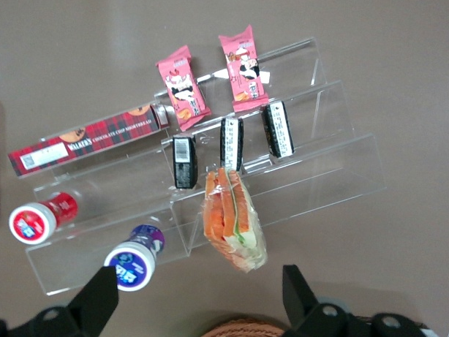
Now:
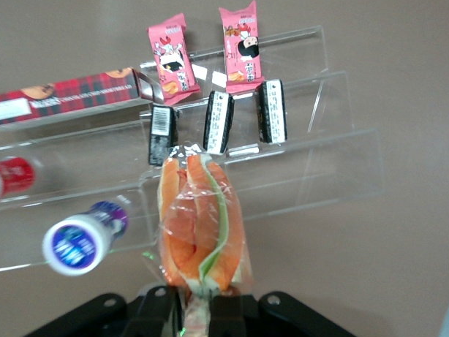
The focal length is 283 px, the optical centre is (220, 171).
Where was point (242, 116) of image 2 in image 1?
[251, 129]
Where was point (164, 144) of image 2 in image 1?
[187, 169]
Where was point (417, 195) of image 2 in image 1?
[423, 180]
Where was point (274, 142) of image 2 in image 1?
[283, 156]
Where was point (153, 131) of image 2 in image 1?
[177, 160]
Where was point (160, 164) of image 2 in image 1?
[185, 187]
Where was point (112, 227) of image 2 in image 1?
[154, 248]
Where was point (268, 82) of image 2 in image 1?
[272, 104]
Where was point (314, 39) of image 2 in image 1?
[308, 49]
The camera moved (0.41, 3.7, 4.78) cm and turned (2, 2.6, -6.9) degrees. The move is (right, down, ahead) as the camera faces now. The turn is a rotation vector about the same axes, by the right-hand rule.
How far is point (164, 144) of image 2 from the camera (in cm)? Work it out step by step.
Same point in image 1: (187, 169)
Lens distortion: small
Without the rotation = (187, 169) rotated by (-2, -2.6, 6.9) degrees = (174, 174)
Shift in y = 174 - 144 = 30 px
Pixels from centre = 174 - 171 = 3 px
Depth = (focal length * move down - pixels from centre * move ahead) / shift = (283 * 3.7 - 3 * 4.78) / 30 = (1047.1 - 14.34) / 30 = 1032.76 / 30 = 34.4 cm
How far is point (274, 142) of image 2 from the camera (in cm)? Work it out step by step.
Same point in image 1: (283, 156)
Lens distortion: small
Without the rotation = (283, 156) rotated by (-2, -2.6, 6.9) degrees = (270, 173)
Shift in y = 173 - 142 = 31 px
Pixels from centre = 173 - 171 = 2 px
Depth = (focal length * move down - pixels from centre * move ahead) / shift = (283 * 3.7 - 2 * 4.78) / 31 = (1047.1 - 9.56) / 31 = 1037.54 / 31 = 33.5 cm
